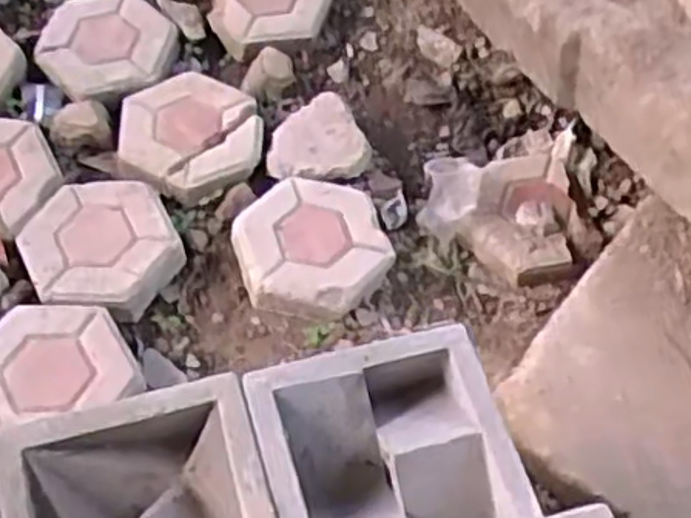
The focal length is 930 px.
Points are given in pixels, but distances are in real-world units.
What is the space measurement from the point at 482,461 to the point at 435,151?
2.482 feet

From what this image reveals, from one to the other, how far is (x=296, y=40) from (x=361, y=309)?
18.07 inches

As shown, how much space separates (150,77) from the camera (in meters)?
1.355

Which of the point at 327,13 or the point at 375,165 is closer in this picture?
the point at 375,165

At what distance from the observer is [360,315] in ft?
4.112

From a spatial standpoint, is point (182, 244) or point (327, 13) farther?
point (327, 13)

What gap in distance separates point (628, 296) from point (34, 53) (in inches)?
36.57

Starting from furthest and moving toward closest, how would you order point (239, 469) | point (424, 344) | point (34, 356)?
point (34, 356)
point (424, 344)
point (239, 469)

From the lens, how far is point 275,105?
141.8 cm

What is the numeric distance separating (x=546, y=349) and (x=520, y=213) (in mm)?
250

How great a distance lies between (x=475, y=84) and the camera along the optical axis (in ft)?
4.760

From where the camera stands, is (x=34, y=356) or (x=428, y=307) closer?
(x=34, y=356)

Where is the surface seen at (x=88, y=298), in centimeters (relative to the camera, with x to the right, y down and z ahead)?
(-32.5, 5.0, 116.9)

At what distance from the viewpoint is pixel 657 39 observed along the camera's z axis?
4.072 ft

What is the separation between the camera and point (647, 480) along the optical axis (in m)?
1.046

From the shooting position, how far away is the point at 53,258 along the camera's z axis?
1199 millimetres

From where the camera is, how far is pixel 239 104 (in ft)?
4.488

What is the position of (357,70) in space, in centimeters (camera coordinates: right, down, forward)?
(1.8, -29.7, 146.6)

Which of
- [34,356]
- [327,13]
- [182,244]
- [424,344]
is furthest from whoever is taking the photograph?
[327,13]

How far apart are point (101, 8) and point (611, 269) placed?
32.62 inches

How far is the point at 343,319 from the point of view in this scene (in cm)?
123.1

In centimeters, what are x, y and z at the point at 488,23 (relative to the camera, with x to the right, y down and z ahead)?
(22.1, -36.4, 145.2)

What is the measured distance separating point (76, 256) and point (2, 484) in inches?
21.35
